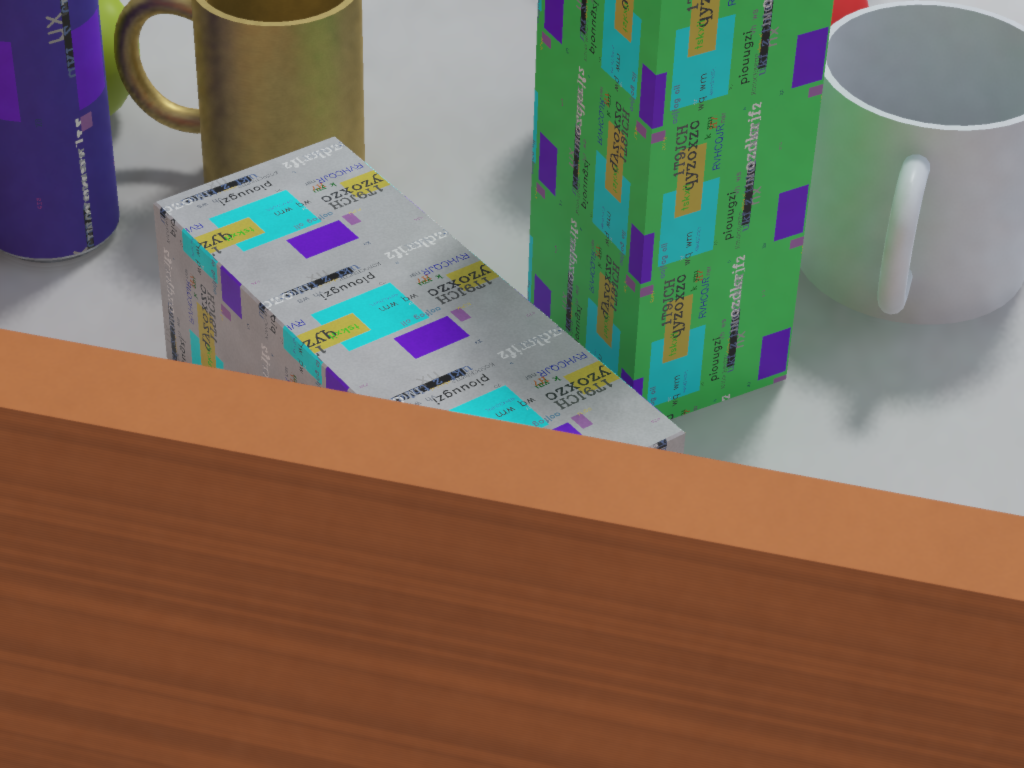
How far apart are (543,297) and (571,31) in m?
0.120

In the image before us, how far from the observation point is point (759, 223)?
80.9 cm

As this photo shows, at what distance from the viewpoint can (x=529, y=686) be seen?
0.411 m

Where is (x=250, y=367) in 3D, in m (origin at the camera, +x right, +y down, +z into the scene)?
(-0.089, -0.006, 0.804)

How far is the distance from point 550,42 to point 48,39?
0.606 feet

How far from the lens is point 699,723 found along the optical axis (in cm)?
40.6

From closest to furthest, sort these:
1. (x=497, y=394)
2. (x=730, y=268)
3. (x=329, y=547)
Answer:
(x=329, y=547) → (x=497, y=394) → (x=730, y=268)

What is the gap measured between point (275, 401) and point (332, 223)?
1.363 feet

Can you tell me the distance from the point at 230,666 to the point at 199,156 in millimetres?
567

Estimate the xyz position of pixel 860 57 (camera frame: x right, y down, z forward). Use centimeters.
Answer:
(13.5, -12.7, 91.3)

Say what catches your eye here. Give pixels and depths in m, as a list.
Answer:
- mug [257, 76]: 0.890 m

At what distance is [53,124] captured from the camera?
86.8 cm

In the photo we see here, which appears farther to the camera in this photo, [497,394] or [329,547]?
[497,394]

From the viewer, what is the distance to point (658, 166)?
30.26 inches

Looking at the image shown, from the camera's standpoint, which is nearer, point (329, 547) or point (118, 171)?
point (329, 547)

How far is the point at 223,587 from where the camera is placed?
0.415 m

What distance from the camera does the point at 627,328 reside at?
2.677ft

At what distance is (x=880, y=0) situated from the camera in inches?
42.60
